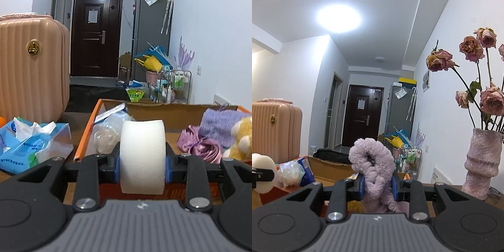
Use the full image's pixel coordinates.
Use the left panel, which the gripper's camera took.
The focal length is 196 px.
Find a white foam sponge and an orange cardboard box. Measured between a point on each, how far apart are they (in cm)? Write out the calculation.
White foam sponge: pixel (143, 154), depth ≈ 11.6 cm
Orange cardboard box: pixel (86, 133), depth ≈ 24.9 cm
Offset in the image plane ≈ 7.7 cm
Depth offset = 24.9 - 11.6 = 13.3 cm
Distance = sqrt(offset in the image plane^2 + depth offset^2) = sqrt(7.7^2 + 13.3^2) = 15.4 cm
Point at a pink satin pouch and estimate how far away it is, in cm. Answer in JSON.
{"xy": [198, 145], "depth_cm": 30.6}
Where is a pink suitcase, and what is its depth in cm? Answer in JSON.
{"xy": [9, 68], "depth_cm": 31.5}
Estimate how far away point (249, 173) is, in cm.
8.0
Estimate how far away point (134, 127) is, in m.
0.130
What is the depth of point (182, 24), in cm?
230.4
